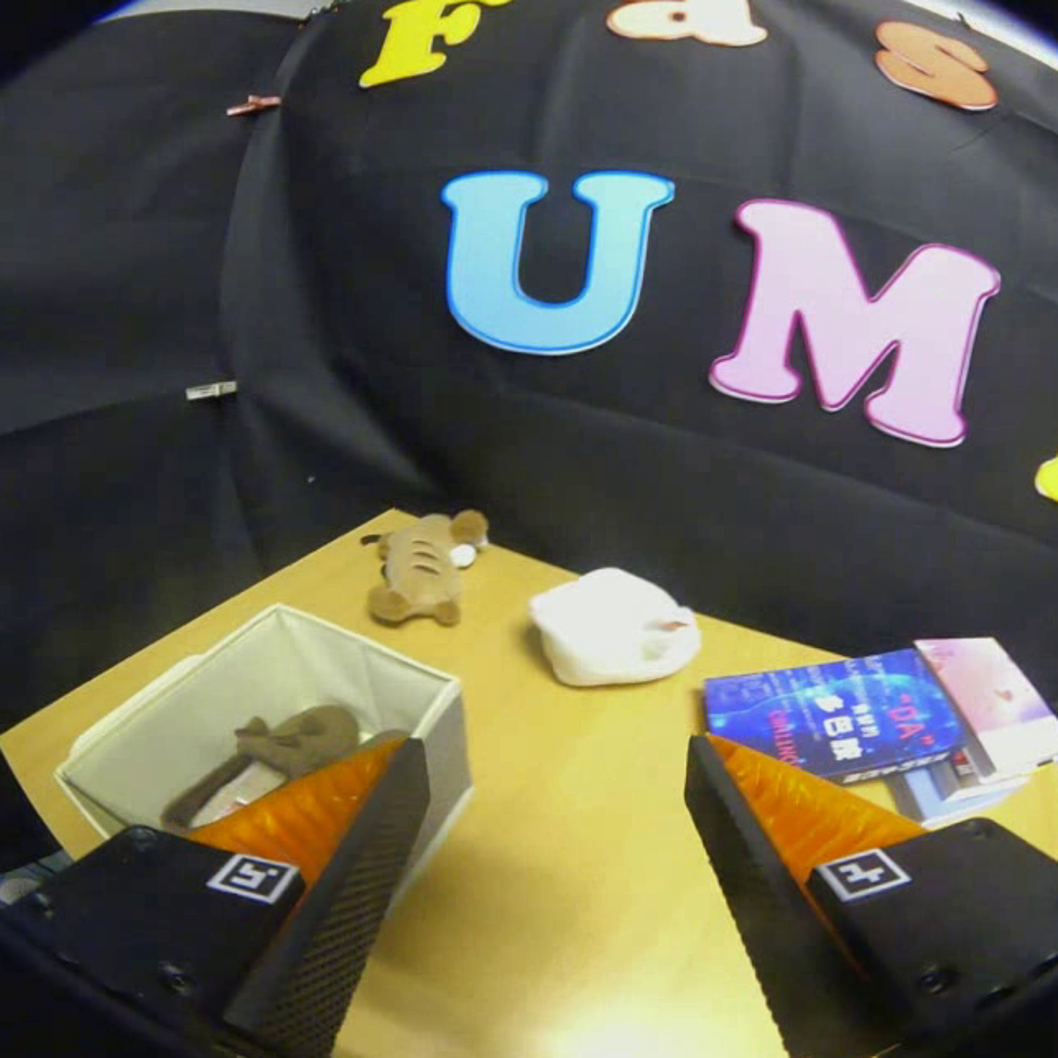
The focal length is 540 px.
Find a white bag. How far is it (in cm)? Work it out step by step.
Position in the image: (614, 624)
Endpoints: (547, 656), (677, 604)
Span in the image = √((677 - 547)² + (656 - 604)²) = 140 px
Actual span ≈ 15.6 cm
Distance = focal length · actual span / span in the image = 540 · 15.6 / 140 = 60.2 cm
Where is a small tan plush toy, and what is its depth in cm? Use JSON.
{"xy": [417, 591], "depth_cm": 65.6}
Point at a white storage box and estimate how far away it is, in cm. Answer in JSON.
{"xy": [285, 665], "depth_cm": 43.6}
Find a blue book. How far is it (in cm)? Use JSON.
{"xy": [856, 719], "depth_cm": 46.4}
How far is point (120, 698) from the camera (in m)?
0.442
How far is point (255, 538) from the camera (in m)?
1.047
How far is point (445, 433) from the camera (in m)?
0.890
